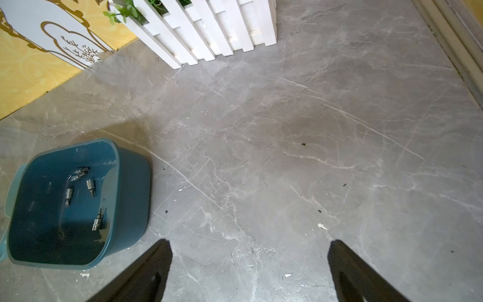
Forward gap along the tool axis between gripper tips and the dark teal storage box seen at (52, 239) in cm? Digits only.
15.3

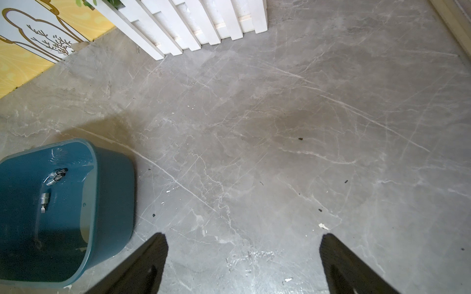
Forward gap along the tool axis between gripper tips and the white fence planter seen at (167, 26) in cm? Digits only.
22.7

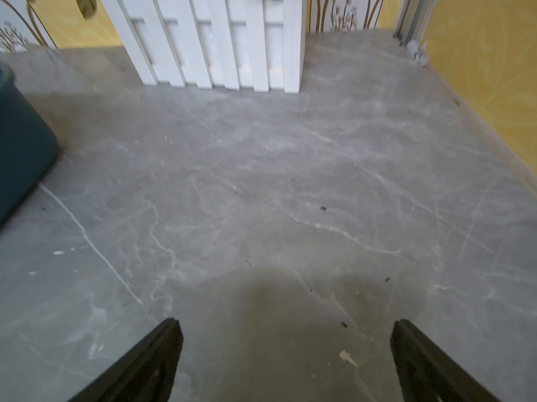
Forward gap along the tool axis between gripper tips and the white fence planter seen at (231, 44) in cm? Digits only.
22.9

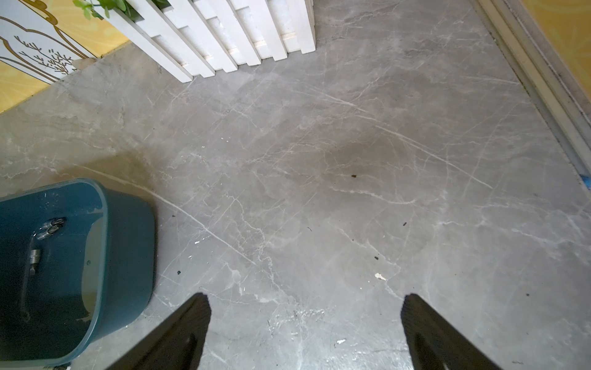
Forward gap along the tool axis between gripper tips and the dark teal storage box seen at (70, 297) in cm? Digits only.
12.2

